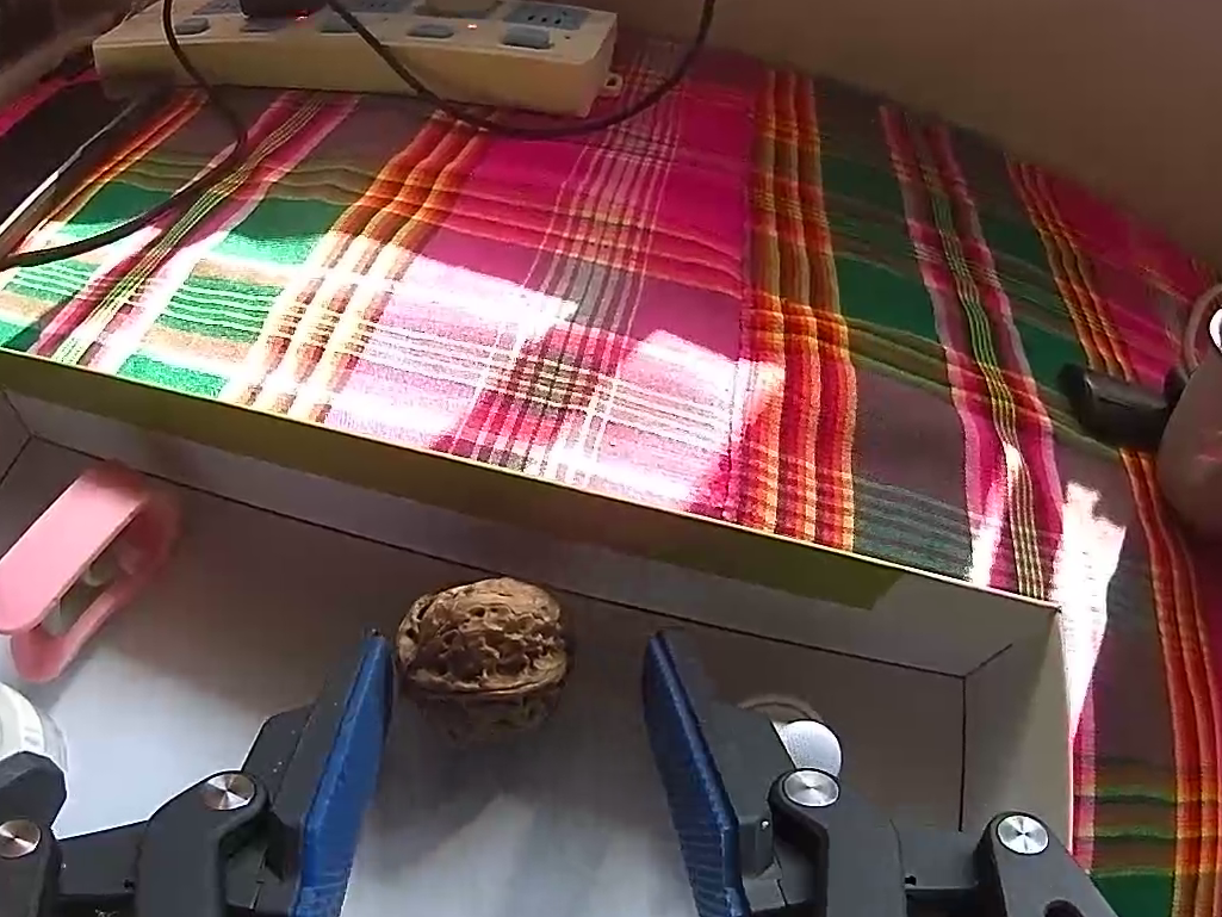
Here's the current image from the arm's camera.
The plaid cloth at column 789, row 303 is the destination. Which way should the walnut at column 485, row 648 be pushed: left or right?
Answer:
right
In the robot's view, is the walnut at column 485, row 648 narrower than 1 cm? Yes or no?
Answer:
no
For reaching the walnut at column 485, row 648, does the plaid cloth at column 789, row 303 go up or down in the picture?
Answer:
down
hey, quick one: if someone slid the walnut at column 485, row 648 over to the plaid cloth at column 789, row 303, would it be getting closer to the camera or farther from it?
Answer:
farther
